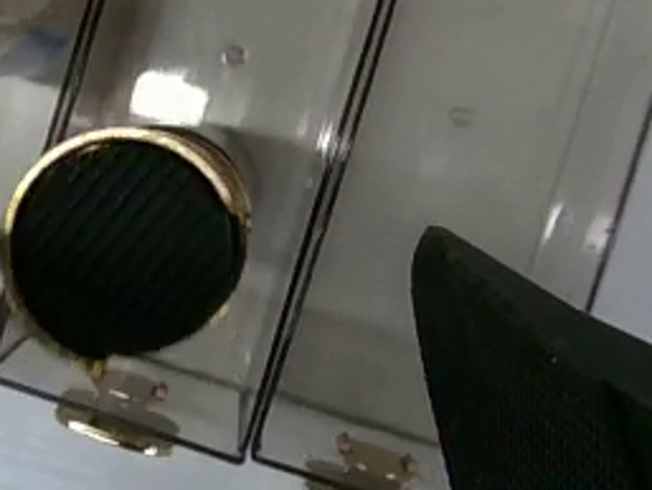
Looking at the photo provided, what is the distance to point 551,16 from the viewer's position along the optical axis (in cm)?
34.1

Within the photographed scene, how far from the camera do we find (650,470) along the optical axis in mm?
82

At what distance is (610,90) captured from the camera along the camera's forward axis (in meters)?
0.345

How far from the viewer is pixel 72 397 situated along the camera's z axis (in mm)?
319

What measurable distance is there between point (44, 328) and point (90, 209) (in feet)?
0.073

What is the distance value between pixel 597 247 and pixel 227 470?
14.7cm

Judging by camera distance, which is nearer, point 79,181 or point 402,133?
point 79,181

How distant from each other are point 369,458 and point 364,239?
7.1 cm

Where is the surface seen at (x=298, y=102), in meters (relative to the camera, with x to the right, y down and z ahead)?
(-0.010, -0.048, 0.339)

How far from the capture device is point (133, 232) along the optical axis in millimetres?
170

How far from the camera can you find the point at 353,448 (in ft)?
1.109

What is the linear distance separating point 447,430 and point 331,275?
0.210m

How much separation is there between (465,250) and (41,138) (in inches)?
9.14

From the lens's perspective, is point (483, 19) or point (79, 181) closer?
point (79, 181)

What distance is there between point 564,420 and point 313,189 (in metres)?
0.249

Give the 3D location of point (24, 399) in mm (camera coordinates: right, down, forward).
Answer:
(-106, 55, 347)

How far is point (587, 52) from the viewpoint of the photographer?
0.343 meters

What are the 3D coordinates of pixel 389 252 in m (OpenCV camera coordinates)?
(0.020, 0.002, 0.347)

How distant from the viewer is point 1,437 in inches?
13.71

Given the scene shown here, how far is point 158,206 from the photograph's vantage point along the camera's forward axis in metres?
0.170
